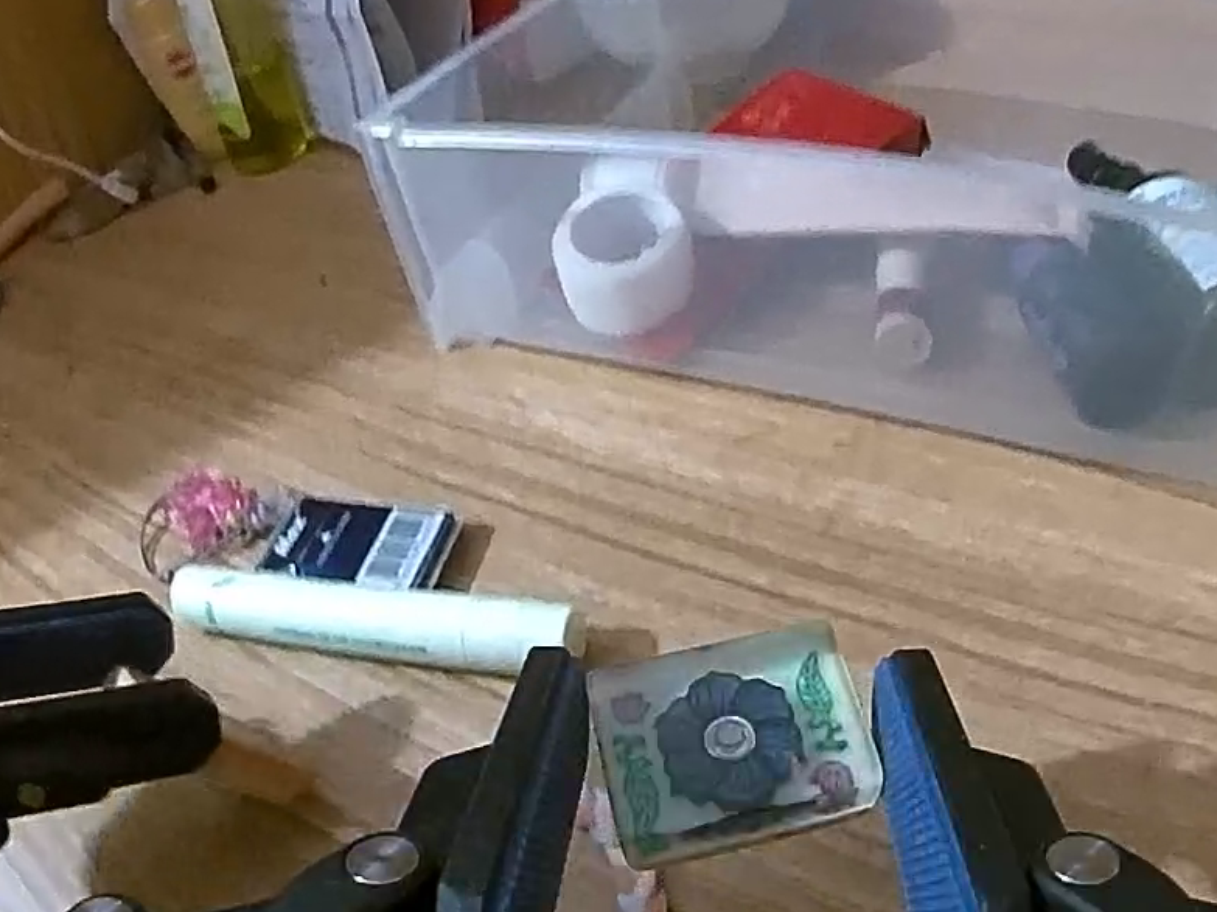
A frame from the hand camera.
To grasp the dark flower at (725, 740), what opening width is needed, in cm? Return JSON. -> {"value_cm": 1.8}
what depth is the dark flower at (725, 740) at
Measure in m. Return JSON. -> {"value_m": 0.122}
